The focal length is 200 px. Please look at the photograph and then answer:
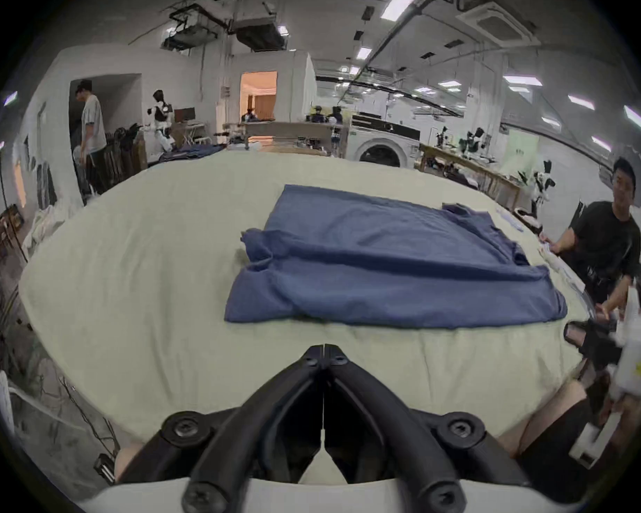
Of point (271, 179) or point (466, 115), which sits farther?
point (466, 115)

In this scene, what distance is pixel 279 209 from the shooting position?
1.154ft

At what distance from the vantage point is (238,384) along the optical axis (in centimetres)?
13.0

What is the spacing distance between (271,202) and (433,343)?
369 mm

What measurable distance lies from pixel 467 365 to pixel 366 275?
163 mm

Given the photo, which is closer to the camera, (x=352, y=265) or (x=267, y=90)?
(x=352, y=265)

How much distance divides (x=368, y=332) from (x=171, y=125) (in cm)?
559.1

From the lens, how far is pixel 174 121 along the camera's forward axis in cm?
312.7

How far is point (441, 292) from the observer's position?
0.768 feet

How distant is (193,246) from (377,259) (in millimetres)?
262

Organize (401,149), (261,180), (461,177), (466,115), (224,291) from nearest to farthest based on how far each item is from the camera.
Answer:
(224,291)
(261,180)
(401,149)
(461,177)
(466,115)

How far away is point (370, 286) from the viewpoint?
0.751 ft

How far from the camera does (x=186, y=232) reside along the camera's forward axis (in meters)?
0.278

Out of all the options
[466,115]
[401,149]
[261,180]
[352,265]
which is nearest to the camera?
[352,265]

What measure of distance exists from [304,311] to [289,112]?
253.98 inches

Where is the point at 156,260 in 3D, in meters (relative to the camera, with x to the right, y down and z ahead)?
(-0.232, 0.005, 0.220)

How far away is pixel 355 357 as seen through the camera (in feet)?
0.535

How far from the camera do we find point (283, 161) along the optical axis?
2.422 ft

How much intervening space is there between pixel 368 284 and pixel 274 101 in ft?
21.922

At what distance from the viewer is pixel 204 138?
119.83 inches

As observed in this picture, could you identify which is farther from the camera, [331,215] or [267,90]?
[267,90]

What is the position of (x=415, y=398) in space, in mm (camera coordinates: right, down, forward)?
(83, 124, 131)

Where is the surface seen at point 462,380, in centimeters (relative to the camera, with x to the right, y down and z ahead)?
(14.5, 12.5, 14.1)
